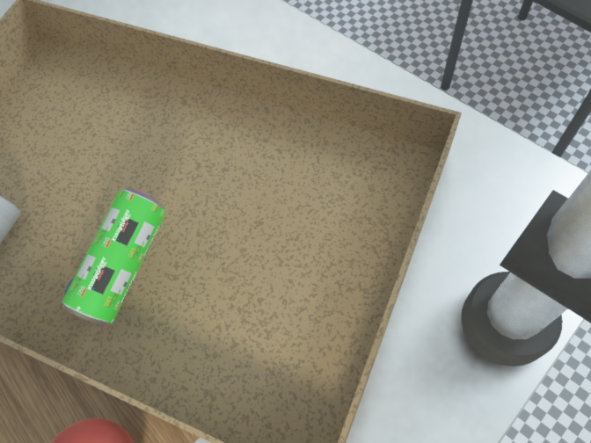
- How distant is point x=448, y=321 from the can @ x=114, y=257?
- 343 millimeters
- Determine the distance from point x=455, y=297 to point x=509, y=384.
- 98 millimeters
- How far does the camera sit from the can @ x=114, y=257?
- 521 millimeters
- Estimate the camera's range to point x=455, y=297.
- 572 millimeters
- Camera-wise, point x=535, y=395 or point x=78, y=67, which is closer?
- point x=78, y=67
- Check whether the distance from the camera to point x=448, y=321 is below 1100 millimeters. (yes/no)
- yes
